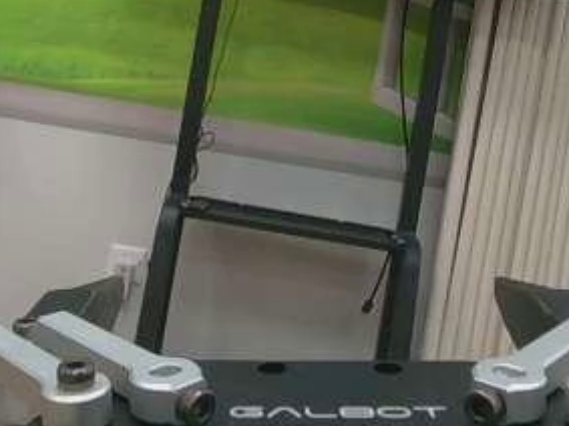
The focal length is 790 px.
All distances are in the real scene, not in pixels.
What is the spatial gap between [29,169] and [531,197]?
1.179 m

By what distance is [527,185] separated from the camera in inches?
70.87

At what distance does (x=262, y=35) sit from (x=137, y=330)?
745 mm

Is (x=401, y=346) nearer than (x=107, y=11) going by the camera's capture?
Yes

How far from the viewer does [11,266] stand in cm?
191.7

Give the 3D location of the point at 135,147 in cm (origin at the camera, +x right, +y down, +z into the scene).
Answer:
(-35.9, -15.9, 189.1)

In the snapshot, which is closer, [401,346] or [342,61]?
[401,346]

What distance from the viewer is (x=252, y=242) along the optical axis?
6.335ft

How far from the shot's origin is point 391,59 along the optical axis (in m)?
1.892

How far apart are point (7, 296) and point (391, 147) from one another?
39.22 inches

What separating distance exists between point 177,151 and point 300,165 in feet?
1.034

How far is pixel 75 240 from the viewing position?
6.286 feet

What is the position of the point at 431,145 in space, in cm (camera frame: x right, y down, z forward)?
(35.5, -16.6, 191.6)

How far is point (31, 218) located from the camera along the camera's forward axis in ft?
6.245

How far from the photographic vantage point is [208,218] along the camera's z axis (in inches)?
64.87

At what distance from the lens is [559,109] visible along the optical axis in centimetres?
177.9

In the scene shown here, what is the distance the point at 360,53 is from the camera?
6.187 ft

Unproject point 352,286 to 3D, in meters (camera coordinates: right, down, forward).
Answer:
(0.165, 0.175, 1.965)

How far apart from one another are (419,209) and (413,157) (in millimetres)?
119

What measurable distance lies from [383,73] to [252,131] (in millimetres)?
348
